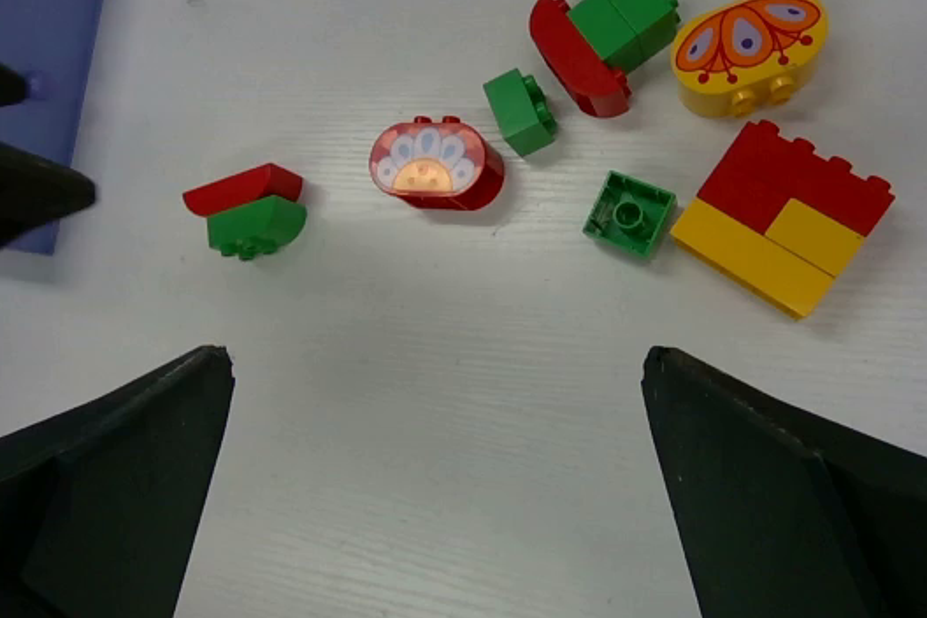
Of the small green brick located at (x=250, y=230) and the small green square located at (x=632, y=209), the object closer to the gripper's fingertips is the small green square.
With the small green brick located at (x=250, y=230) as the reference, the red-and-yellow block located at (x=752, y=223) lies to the right in the picture.
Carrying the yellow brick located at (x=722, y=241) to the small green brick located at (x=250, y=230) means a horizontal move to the left in the frame.
